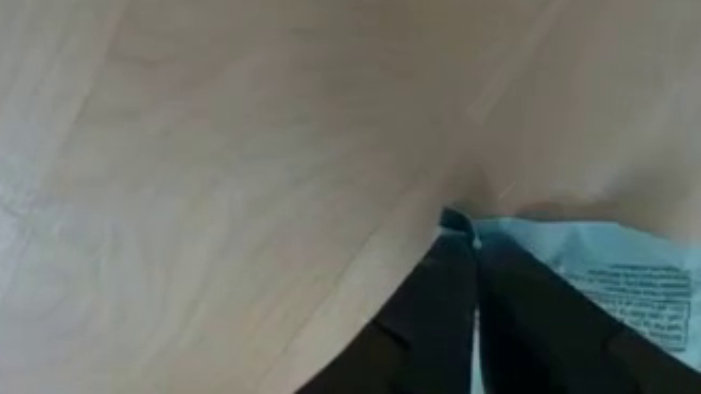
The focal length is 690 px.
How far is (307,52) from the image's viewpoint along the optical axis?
93 mm

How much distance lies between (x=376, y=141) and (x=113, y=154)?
0.04 metres

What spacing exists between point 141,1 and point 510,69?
50 millimetres

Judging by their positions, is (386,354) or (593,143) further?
(593,143)

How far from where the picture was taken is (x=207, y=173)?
10.5 cm

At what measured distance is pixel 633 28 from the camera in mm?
91

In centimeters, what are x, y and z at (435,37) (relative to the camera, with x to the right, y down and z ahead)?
(1.2, -2.2, 9.2)

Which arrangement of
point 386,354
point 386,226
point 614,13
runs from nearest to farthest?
point 386,354 → point 614,13 → point 386,226

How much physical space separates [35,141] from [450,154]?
0.199 feet

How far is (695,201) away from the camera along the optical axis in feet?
0.35

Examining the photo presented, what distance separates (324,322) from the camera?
0.12 metres

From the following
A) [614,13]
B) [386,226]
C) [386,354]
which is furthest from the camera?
[386,226]

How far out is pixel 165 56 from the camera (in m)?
0.09

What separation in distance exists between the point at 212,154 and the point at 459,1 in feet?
0.14

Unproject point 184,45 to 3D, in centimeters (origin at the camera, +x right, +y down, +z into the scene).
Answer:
(-2.2, -2.1, 9.3)

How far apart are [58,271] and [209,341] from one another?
0.092ft

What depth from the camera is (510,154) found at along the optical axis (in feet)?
0.34

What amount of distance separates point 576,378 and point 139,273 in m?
0.08

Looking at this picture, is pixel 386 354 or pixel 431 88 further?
pixel 431 88

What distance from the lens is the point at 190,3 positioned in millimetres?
90

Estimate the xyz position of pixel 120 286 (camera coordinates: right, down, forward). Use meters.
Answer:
(-0.038, 0.015, 0.117)

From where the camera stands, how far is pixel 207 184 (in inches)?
4.17

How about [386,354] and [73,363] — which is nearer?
[386,354]
